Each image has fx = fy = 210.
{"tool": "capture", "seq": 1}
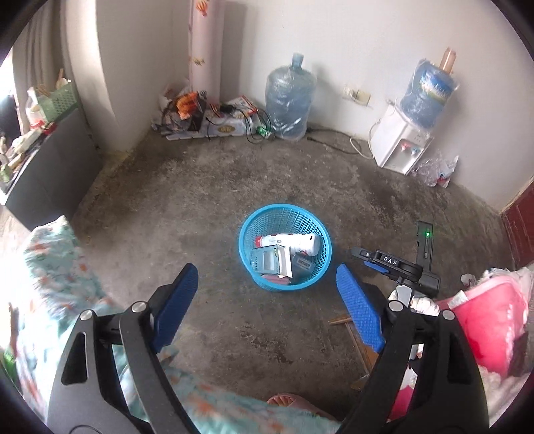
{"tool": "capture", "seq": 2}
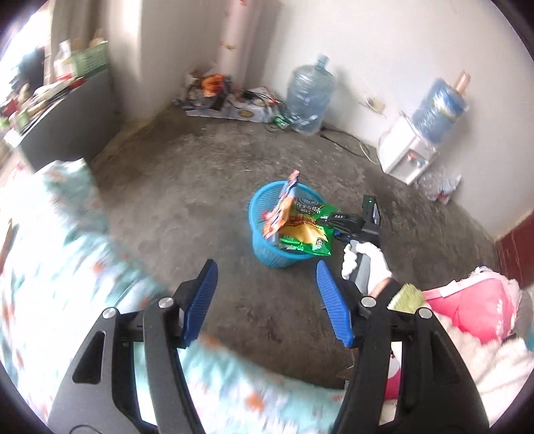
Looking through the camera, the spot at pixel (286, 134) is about 44 inches away.
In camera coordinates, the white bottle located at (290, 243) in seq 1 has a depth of 23 inches.
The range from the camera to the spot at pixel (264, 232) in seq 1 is 26 inches.
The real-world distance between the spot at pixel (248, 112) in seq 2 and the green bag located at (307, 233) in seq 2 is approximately 33 inches.
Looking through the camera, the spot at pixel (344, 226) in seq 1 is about 33 inches away.
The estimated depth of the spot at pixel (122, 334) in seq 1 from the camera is 2 inches.
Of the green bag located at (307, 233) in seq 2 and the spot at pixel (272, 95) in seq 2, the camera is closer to the green bag located at (307, 233) in seq 2.
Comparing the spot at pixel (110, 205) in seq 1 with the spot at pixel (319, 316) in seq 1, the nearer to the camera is the spot at pixel (319, 316) in seq 1.
